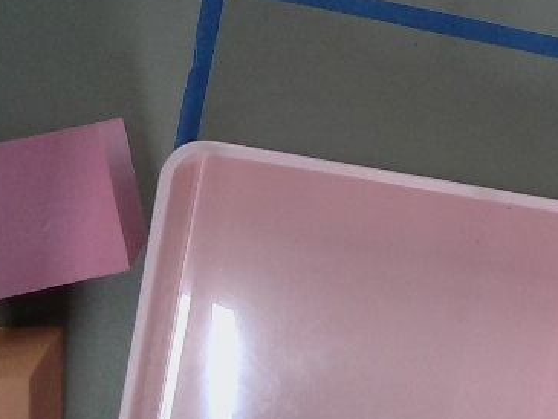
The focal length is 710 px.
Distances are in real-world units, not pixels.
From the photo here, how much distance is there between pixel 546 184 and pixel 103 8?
0.767 feet

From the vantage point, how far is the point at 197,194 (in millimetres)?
340

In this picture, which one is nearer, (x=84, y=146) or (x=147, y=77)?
(x=84, y=146)

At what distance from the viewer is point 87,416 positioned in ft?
1.182

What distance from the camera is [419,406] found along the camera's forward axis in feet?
1.209

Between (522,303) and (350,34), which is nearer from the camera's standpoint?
(350,34)

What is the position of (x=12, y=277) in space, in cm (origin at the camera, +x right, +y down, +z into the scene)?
(-10.5, 2.7, 28.6)

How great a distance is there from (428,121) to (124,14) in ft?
0.508

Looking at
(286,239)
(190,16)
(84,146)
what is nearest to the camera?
(84,146)

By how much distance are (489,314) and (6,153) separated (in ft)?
0.793

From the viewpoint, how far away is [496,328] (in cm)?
36.4

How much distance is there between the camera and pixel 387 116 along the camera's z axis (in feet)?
1.122

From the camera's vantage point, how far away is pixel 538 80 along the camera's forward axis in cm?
34.4

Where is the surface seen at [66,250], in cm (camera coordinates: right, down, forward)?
(-8.4, 1.6, 28.5)

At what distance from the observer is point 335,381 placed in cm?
36.3

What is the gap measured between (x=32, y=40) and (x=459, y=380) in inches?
10.54

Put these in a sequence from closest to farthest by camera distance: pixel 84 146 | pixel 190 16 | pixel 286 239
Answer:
pixel 84 146, pixel 190 16, pixel 286 239

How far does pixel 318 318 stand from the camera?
35.7cm

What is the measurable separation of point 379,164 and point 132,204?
0.120 m

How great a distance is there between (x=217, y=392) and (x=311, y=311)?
61 millimetres

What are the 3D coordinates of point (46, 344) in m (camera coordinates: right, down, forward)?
(-0.105, 0.061, 0.330)

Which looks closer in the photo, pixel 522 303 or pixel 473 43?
pixel 473 43

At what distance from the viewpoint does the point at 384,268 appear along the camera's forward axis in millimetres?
354
